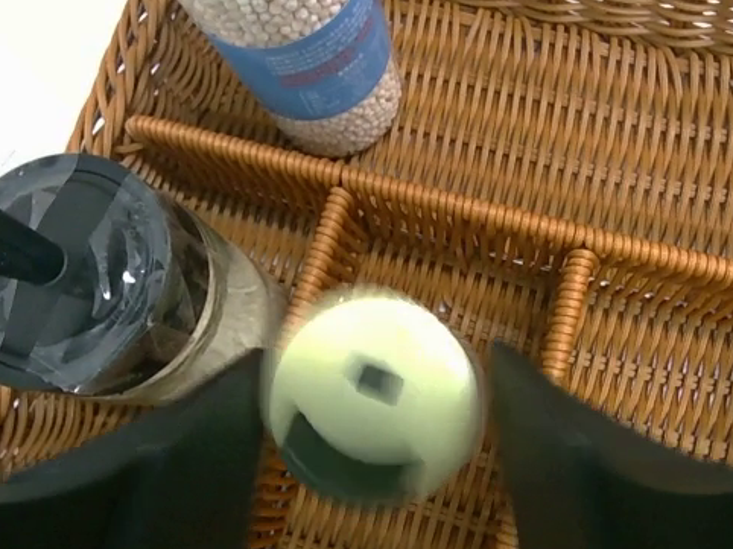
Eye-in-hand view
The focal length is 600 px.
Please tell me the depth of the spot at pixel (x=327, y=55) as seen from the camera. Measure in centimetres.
19.0

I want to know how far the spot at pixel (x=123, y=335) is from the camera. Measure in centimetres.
14.5

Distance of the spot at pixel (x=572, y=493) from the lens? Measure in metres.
0.074

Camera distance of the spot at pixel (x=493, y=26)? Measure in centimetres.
26.3

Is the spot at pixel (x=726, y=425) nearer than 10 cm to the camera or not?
No.

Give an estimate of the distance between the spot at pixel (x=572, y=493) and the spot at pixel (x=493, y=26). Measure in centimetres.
23.6

